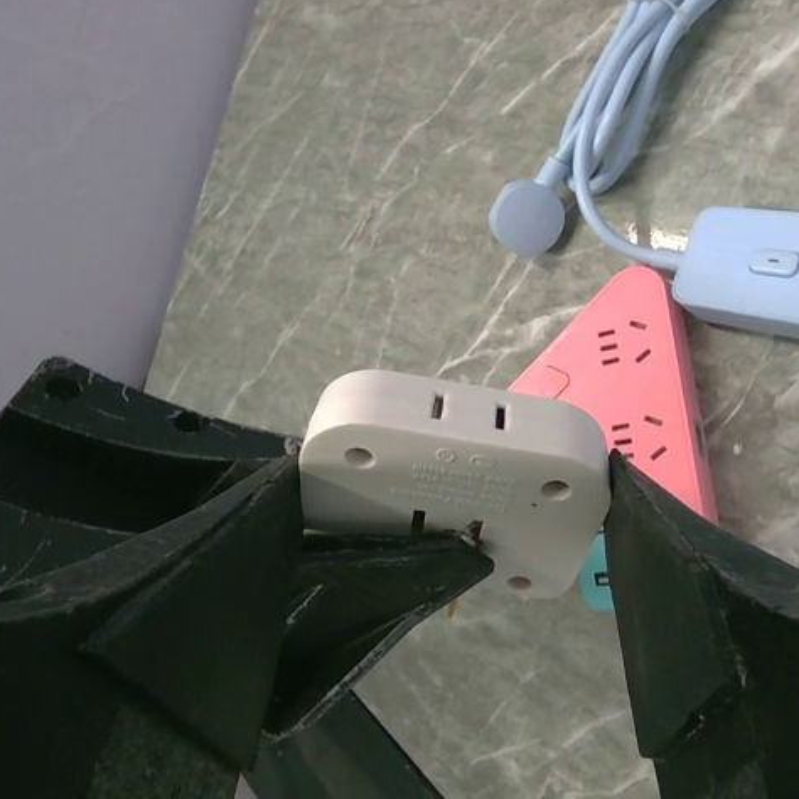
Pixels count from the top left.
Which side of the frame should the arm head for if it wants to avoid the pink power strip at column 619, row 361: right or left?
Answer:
left
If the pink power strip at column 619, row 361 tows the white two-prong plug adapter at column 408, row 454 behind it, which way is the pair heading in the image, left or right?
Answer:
right
